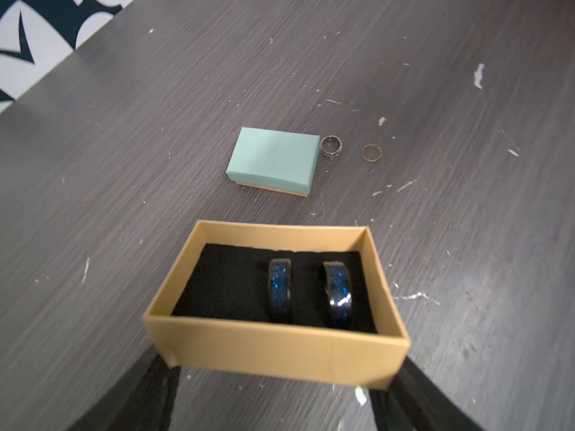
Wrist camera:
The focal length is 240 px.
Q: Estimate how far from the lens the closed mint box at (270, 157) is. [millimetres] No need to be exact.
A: 226 mm.
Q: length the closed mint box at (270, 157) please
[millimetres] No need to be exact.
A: 81 mm.
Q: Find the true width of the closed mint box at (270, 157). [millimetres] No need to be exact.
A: 55 mm.
